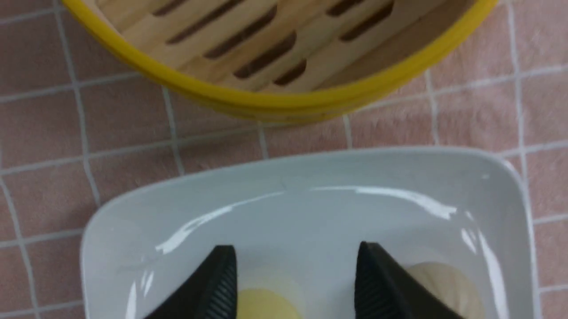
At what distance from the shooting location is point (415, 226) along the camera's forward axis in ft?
0.77

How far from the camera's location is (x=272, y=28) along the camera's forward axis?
206 millimetres

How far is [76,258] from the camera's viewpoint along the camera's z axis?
0.23m

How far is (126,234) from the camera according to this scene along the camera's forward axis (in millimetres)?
225

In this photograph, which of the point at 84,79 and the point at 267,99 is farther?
the point at 84,79

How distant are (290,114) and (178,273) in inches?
4.73

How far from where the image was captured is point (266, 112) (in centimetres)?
17.3

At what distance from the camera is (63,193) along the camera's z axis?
229 mm

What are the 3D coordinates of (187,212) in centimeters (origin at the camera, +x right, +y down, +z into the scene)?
(-5.7, 2.7, 22.8)

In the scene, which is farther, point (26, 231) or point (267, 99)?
point (26, 231)

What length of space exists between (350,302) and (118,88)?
183mm

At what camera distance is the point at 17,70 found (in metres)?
0.22

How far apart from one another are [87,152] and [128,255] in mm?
63

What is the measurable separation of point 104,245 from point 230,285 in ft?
0.52

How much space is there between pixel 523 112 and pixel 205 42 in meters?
0.19

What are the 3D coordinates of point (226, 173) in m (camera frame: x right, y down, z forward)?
(-0.034, 0.005, 0.226)

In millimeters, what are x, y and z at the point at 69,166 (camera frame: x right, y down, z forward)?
(-123, 1, 228)

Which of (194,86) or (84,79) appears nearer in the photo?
(194,86)

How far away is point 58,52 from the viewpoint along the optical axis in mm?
224

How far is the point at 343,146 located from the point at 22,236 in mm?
191

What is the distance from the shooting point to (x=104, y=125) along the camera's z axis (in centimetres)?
22.8
